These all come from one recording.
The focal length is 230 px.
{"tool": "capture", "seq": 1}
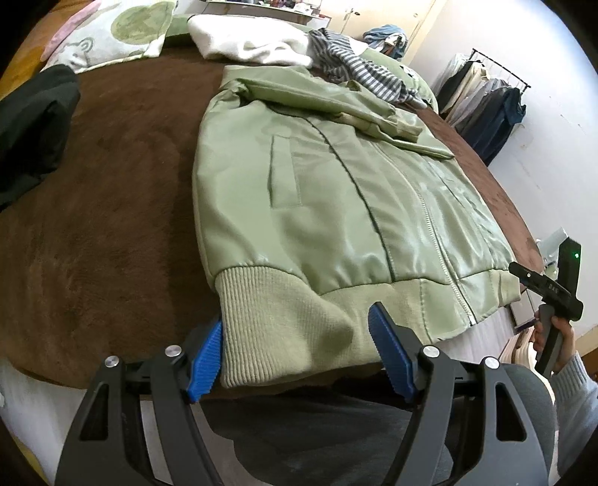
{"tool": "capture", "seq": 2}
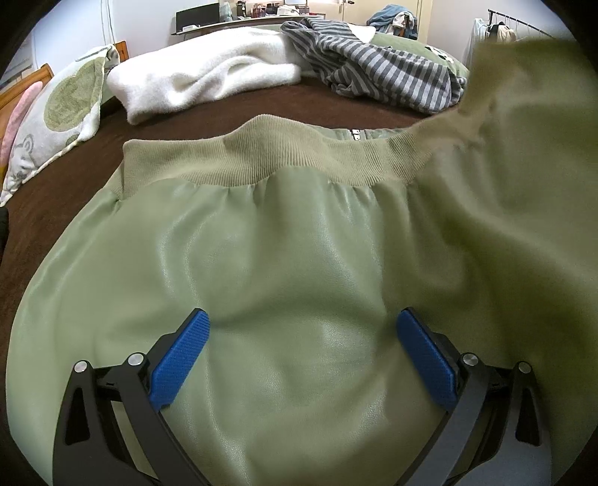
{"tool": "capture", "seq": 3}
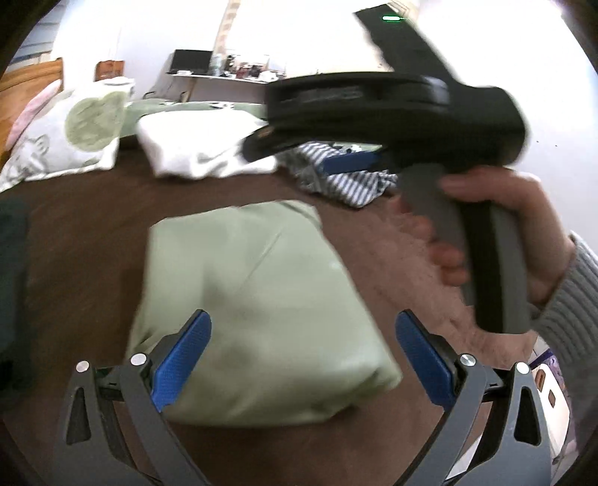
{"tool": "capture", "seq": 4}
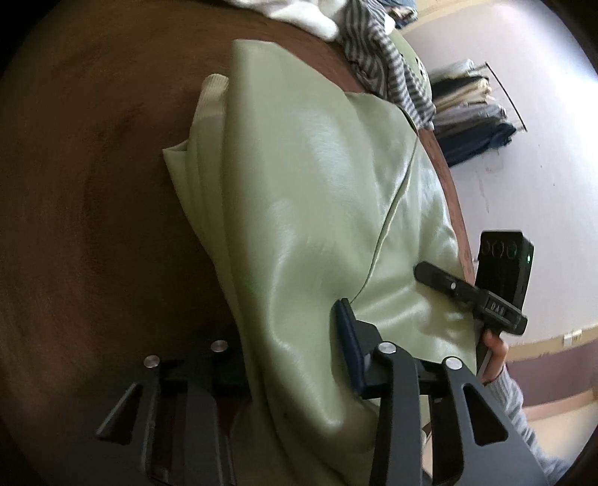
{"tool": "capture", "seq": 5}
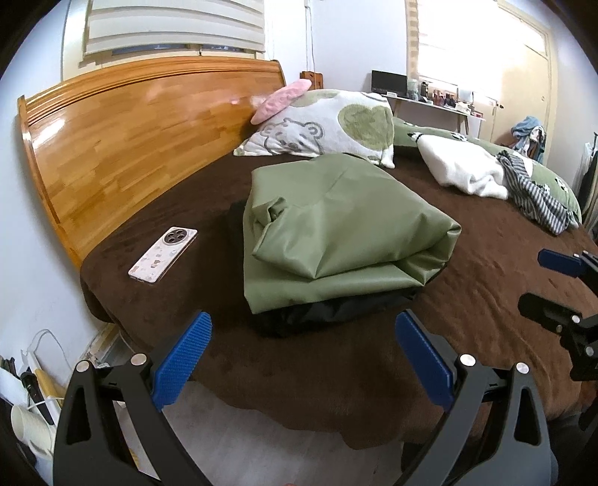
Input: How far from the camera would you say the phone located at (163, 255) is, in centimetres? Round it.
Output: 39 cm
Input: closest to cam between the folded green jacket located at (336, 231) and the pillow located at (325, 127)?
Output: the folded green jacket
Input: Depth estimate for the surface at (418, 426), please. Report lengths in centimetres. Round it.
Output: 18 cm
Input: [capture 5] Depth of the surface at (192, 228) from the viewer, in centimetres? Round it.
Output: 47 cm
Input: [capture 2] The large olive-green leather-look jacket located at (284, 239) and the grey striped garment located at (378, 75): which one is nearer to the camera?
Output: the large olive-green leather-look jacket
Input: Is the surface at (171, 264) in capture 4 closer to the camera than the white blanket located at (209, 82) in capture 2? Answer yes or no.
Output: yes
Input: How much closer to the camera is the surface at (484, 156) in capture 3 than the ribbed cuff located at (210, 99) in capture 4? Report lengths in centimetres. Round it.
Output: 4 cm
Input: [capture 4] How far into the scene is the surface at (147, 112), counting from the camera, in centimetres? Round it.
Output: 10 cm
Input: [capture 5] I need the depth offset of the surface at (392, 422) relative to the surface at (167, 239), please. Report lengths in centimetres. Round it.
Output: -25 cm
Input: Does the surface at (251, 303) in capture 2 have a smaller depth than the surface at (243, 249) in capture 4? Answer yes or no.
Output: no
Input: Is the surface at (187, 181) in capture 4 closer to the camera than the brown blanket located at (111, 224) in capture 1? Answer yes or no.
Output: yes
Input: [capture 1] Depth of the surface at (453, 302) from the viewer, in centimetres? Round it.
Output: 18 cm
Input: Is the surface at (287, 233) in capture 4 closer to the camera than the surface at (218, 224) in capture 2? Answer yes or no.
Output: yes
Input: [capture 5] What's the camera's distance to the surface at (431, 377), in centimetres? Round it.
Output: 7 cm
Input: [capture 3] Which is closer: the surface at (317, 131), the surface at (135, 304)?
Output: the surface at (317, 131)
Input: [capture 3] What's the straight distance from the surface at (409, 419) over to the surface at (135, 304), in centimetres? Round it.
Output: 39 cm
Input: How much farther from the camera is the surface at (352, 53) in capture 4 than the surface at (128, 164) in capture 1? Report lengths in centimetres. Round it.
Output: 18 cm
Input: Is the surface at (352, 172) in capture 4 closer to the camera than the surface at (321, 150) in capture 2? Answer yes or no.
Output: yes
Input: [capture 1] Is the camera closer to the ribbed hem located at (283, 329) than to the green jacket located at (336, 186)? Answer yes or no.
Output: yes
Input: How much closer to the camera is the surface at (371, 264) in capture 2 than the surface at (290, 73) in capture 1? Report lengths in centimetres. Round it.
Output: 26 cm
